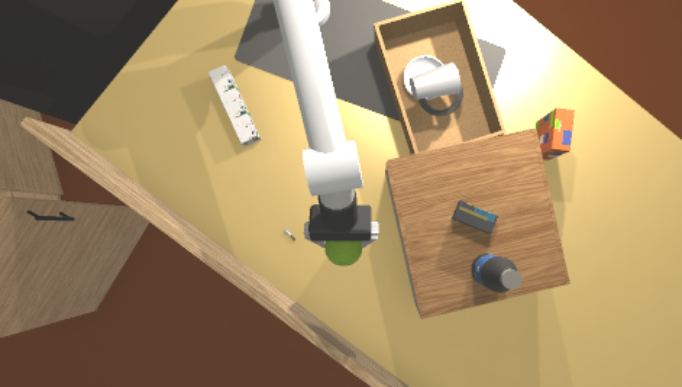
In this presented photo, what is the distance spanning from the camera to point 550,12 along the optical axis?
225.4 cm

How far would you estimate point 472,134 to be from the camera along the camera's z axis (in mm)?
1370

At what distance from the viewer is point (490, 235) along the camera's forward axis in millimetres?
1109

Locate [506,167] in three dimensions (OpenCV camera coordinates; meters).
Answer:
(0.316, -0.051, 1.114)

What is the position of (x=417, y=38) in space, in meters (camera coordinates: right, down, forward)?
(0.180, -0.357, 1.392)

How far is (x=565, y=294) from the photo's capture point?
133.6 cm

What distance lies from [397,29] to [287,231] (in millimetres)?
511

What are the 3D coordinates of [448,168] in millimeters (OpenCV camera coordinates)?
(204, -47, 1122)

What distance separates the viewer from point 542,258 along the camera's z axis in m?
1.099

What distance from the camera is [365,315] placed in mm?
1369

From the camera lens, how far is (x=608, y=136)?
1350mm

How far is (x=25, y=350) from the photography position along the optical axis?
7.621 feet

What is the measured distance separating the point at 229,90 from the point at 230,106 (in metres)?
0.035

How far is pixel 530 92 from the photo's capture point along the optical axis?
1.370 metres
